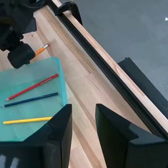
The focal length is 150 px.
- In the tool frame, what's the up-or-down component of the offset to the yellow pencil located at (x=27, y=120) from the tool axis?
- Around 171 mm down, I think.
- Does reaching the red pencil located at (x=33, y=87) mean moving the hand left or right?
- I'm going with left.
- gripper to the black frame rail located at (x=96, y=60): go left or go right?
- Right.
- how far do the fingers have to go forward to get to the black frame rail located at (x=96, y=60)
- 323 mm or so.
- Can you tell how far the yellow pencil located at (x=27, y=120) is from the camera?
- The yellow pencil located at (x=27, y=120) sits about 396 mm away.
- How much reach is still needed along the approach axis to get level with the dark pencil located at (x=31, y=99)?
- That'd be 287 mm.
